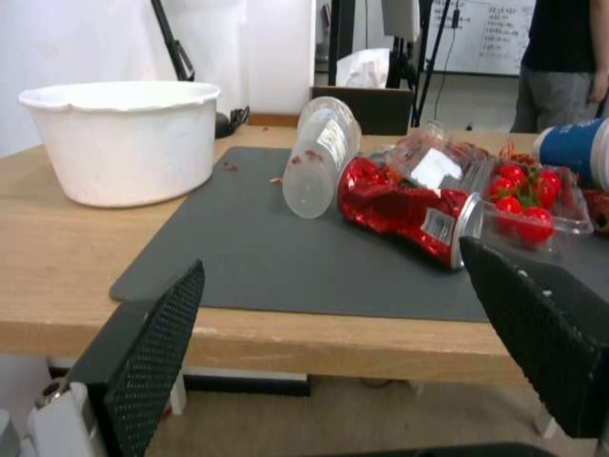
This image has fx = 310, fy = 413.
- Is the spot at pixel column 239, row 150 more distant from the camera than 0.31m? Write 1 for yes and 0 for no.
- 1
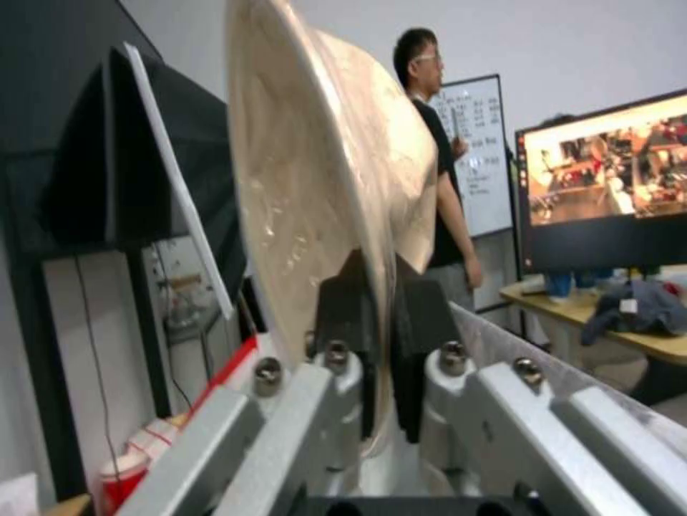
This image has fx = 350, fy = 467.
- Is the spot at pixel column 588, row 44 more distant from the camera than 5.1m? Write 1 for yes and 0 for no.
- 0
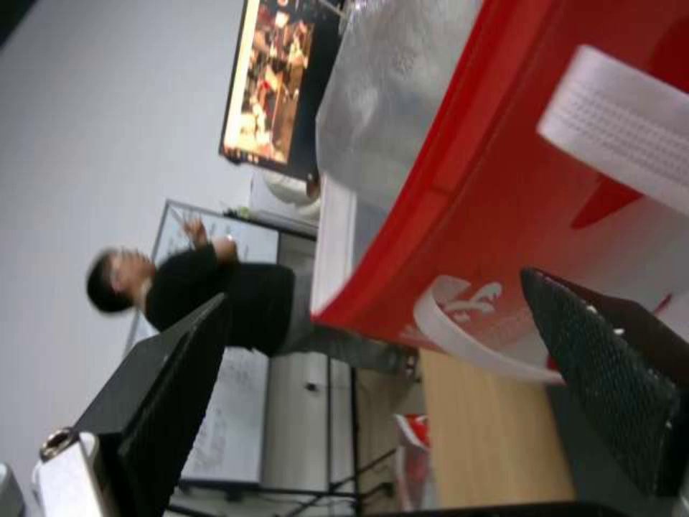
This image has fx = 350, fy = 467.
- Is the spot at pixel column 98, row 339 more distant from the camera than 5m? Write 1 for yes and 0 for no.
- 0
